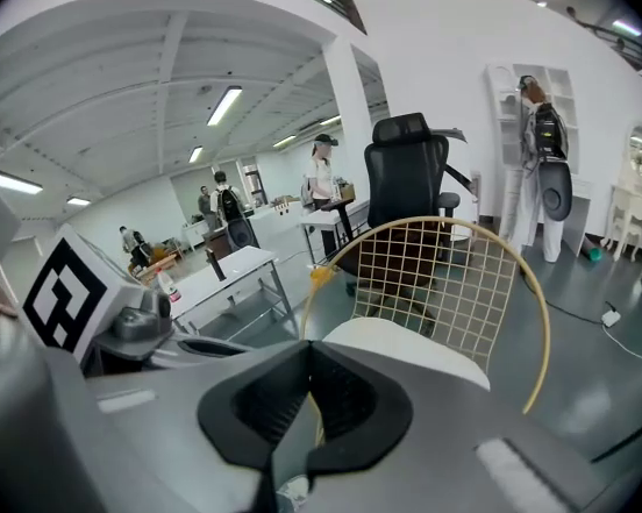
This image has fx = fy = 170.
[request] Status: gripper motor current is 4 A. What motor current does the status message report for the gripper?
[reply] The reported gripper motor current is 4 A.
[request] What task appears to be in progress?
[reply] Handling a racket with a gripper.
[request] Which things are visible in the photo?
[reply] The photo shows a racket, a black office chair, white tables, several people, a shelving unit, a black and white marker and a black gripper.
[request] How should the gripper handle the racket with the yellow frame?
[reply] It should grasp the racket firmly by its frame or handle and avoid pulling on the strings.
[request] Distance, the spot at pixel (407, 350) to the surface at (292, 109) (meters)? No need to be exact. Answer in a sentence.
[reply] They're about 4.8 meters apart.
